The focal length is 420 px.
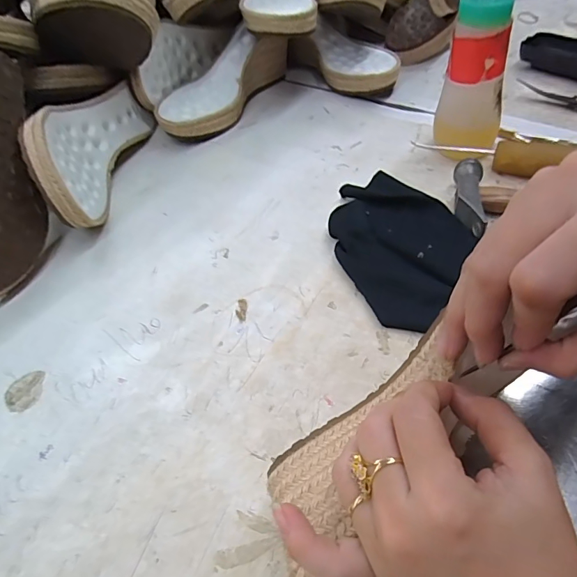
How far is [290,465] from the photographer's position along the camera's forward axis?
204 mm

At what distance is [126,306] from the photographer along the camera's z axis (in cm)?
36.5

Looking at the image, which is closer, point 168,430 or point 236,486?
point 236,486

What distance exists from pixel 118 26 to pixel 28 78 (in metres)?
0.114

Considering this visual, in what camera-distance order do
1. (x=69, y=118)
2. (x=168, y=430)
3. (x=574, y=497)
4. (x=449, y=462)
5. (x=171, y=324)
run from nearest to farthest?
1. (x=449, y=462)
2. (x=574, y=497)
3. (x=168, y=430)
4. (x=171, y=324)
5. (x=69, y=118)

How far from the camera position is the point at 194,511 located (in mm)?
235

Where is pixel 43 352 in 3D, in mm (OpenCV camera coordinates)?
(-182, 54, 346)

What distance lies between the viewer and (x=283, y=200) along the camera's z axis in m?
0.439

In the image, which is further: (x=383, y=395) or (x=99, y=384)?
(x=99, y=384)

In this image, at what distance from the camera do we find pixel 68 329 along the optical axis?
1.178 ft

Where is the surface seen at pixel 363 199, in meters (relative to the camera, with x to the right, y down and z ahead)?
(0.074, -0.079, 0.408)

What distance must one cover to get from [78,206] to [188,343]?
0.165m

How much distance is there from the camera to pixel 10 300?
0.401m

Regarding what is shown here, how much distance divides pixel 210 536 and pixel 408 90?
0.556m

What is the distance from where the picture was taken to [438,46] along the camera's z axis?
60.8cm

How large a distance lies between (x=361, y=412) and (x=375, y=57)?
0.526 metres

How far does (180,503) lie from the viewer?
240 millimetres

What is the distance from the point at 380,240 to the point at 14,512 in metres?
0.318

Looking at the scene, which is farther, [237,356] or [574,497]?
[237,356]

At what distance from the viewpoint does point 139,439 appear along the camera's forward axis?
0.278m

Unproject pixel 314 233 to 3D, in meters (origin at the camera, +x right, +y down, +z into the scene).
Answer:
(0.027, -0.045, 0.391)

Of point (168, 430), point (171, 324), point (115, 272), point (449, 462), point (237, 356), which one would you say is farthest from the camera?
point (115, 272)

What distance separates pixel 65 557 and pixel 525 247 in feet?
0.936
